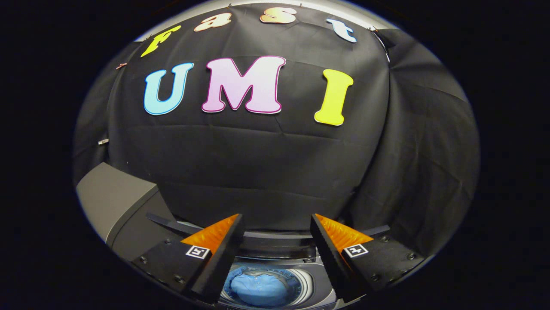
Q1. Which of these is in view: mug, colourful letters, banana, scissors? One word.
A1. letters

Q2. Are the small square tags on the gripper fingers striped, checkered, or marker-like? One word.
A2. marker-like

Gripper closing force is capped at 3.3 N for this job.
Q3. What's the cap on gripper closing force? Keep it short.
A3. 3.3 N

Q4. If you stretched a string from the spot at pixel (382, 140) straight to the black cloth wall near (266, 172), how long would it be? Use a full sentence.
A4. The actual distance between the spot at pixel (382, 140) and the black cloth wall near (266, 172) is close to 67.1 cm.

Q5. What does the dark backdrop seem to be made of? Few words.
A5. black fabric

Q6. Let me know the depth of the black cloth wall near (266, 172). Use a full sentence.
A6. The estimated depth of the black cloth wall near (266, 172) from the camera is 67.6 cm.

